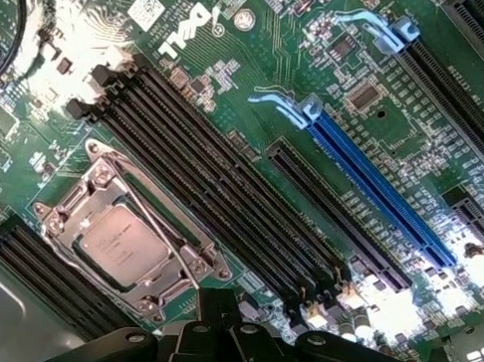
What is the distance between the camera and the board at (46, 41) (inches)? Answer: About 7.2 inches.
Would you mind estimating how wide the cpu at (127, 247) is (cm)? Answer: It measures about 4.0 centimeters.
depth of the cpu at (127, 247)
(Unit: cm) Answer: Close to 21.2 centimeters.
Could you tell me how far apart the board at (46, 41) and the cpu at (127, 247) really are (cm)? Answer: That's roughly 11.0 centimeters.
